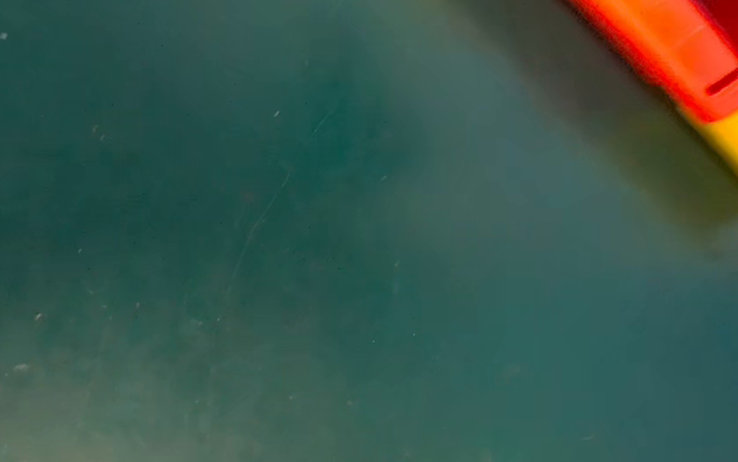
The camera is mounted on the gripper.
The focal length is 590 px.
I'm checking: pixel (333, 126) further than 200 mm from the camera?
yep
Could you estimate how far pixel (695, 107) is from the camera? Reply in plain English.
It's 340 mm away.
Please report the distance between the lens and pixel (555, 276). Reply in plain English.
Somewhere near 313 mm.
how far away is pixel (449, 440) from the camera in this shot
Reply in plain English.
Pixel (449, 440) sits about 272 mm away.
